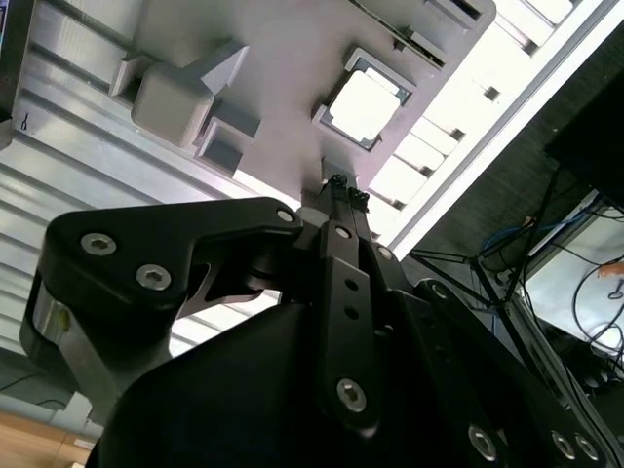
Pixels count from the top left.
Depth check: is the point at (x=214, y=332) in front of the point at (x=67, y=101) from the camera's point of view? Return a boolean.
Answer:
False
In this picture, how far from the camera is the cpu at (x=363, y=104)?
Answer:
291 mm
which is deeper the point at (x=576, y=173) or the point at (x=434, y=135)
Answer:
The point at (x=576, y=173)
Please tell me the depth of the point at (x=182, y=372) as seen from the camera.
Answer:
62 mm
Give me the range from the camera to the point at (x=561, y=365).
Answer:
1043 mm
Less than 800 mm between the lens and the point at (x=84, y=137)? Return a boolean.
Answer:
True
